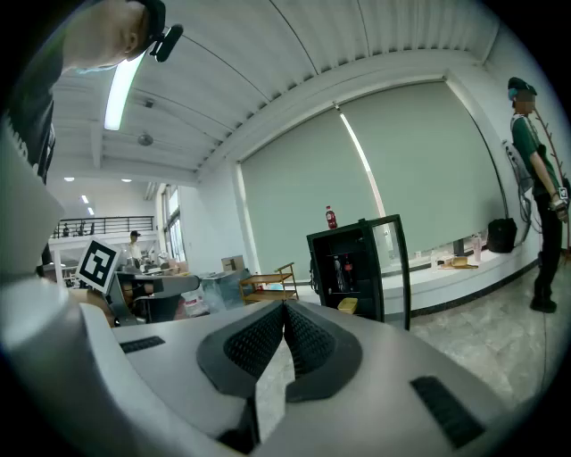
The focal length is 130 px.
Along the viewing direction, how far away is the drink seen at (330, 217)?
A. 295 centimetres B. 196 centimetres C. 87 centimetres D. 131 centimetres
C.
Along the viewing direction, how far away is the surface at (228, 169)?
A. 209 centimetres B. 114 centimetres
A.
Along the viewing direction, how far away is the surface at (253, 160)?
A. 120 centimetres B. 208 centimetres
B.
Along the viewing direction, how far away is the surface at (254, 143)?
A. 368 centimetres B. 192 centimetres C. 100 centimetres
B.
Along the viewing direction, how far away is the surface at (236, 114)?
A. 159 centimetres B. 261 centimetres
A.
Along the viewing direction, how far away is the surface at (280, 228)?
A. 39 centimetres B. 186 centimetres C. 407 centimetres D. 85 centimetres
B.
